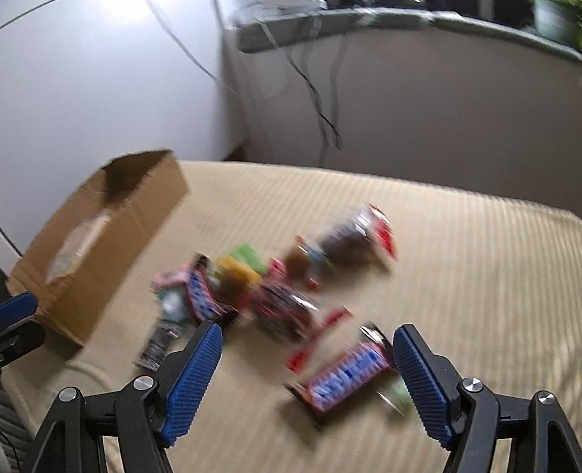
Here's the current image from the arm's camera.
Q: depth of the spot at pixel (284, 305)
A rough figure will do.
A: Approximately 19 centimeters
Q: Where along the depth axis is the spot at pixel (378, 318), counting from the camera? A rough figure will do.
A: Approximately 20 centimeters
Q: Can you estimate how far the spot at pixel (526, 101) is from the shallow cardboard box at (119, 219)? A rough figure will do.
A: Approximately 68 centimeters
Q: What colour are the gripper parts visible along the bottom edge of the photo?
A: The gripper parts are black.
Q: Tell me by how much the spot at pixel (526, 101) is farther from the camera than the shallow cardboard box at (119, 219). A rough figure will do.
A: Approximately 10 centimeters
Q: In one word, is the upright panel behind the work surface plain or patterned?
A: Plain
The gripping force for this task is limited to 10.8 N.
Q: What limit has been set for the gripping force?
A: The gripping force is limited to 10.8 N.
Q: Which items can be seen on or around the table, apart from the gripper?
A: A cardboard box, a scattered group of small colourful items and some hanging cables can be seen.
